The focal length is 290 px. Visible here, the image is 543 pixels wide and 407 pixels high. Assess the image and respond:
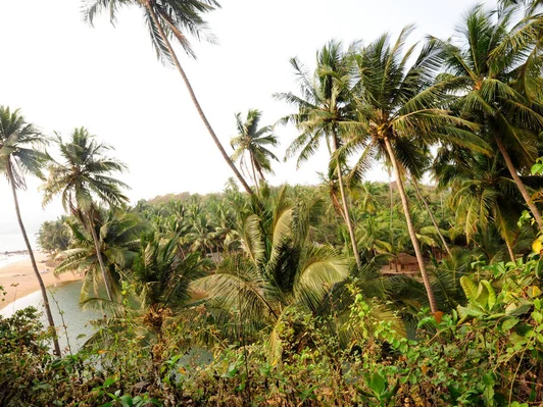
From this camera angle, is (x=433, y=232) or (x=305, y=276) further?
(x=433, y=232)

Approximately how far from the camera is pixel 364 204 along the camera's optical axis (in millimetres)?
27601

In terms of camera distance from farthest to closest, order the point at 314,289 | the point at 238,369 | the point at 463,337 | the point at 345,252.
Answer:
the point at 345,252 → the point at 314,289 → the point at 238,369 → the point at 463,337

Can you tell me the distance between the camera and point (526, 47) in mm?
7797

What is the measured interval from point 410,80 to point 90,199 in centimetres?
1430

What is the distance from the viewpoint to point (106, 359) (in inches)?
98.9

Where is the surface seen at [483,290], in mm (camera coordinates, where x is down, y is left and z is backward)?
(545, -1332, -1765)

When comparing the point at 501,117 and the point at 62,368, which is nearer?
the point at 62,368

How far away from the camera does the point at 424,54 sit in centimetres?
771

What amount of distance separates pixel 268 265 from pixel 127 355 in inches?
169

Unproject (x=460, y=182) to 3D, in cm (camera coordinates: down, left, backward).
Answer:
(-93, -826, -1227)

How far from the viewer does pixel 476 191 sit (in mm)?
11201

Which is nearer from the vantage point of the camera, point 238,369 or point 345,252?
point 238,369

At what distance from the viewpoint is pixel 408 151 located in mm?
8884

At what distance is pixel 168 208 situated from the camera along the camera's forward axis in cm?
4338

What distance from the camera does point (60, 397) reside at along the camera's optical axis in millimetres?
1960

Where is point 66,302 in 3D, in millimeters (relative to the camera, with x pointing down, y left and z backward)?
(8508, 17529, -25353)

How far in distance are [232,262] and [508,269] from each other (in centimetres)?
555

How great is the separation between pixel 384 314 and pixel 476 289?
3.78 meters

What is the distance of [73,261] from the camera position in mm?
15233

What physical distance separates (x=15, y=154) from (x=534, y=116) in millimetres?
20069

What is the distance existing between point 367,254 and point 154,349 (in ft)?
80.6

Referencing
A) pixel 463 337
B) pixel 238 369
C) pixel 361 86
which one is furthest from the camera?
pixel 361 86
